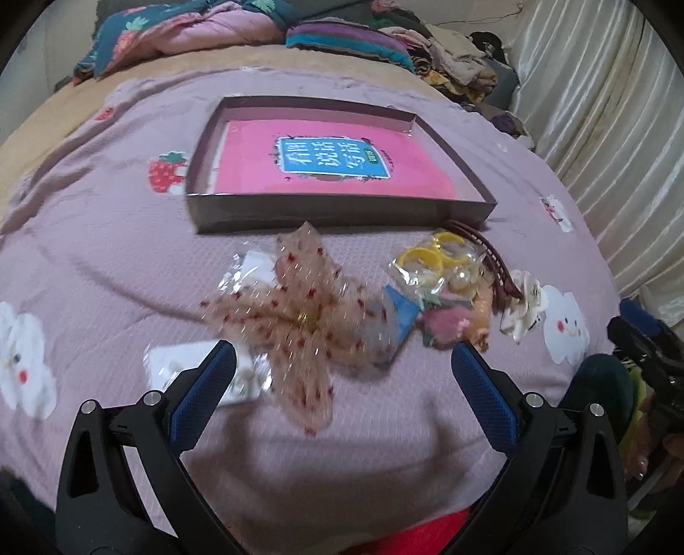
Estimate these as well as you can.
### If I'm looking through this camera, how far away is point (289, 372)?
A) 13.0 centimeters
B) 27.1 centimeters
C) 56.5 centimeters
A) 13.0 centimeters

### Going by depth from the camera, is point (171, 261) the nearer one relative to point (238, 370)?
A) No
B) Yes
A) No

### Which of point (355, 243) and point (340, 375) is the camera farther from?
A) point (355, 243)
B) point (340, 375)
A) point (355, 243)

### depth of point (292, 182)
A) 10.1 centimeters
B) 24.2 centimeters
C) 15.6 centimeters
B) 24.2 centimeters

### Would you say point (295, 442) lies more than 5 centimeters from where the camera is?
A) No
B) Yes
B) Yes

